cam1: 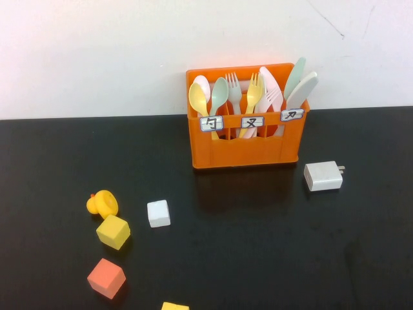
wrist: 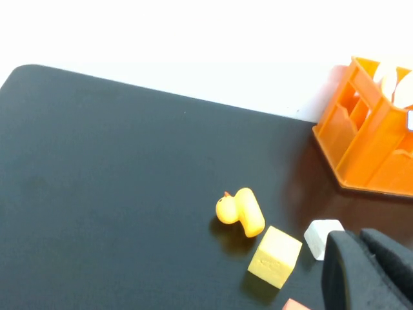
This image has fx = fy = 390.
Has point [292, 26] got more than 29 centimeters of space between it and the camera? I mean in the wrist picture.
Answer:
yes
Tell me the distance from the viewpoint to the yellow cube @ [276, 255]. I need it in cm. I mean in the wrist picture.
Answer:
36.9
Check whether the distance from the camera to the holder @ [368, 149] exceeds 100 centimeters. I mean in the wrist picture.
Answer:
no
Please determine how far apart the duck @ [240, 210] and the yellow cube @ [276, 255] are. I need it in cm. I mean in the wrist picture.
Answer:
6.4
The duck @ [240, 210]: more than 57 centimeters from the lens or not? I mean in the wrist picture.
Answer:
no
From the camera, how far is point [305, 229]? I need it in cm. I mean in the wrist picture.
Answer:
46.2
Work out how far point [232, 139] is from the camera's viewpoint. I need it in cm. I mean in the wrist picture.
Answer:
56.4
